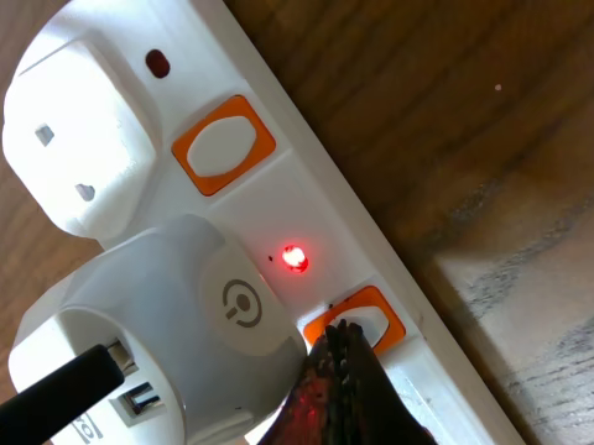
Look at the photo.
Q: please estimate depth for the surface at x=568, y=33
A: It's 8.1 centimetres away.
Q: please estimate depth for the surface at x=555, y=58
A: It's 8.4 centimetres away.
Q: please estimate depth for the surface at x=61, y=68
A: It's 10.0 centimetres away.
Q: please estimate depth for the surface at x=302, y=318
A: It's 9.9 centimetres away.
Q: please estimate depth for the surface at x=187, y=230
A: It's 8.0 centimetres away.
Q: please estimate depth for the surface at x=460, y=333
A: It's 11.2 centimetres away.
